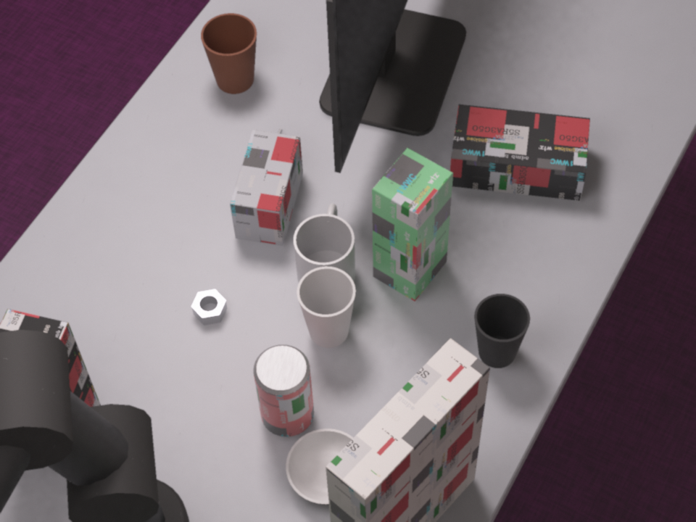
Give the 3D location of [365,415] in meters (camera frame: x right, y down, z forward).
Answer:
(0.021, 0.191, 1.691)

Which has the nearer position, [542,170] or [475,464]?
[475,464]

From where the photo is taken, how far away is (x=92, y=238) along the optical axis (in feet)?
6.039

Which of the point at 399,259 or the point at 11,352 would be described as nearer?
the point at 11,352

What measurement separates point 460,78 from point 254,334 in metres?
0.505

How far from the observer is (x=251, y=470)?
1.655 meters

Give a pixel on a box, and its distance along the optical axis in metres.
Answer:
(411, 223), 1.632 metres

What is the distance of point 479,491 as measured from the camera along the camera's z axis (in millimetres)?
1634

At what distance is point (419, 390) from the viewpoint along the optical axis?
139.0cm

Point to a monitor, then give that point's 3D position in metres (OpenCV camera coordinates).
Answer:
(401, 63), at (0.077, -0.286, 1.979)

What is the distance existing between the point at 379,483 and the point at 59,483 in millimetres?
495

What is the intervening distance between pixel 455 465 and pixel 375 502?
0.194 m

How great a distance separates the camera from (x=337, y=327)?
169.0cm

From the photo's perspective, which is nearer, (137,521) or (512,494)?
(137,521)

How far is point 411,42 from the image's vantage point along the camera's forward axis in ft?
6.562

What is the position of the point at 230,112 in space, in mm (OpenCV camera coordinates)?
(-168, -212, 1951)

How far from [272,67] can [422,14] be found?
239 millimetres

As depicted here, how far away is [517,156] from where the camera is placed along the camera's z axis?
1.817 meters

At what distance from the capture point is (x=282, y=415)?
162.3cm
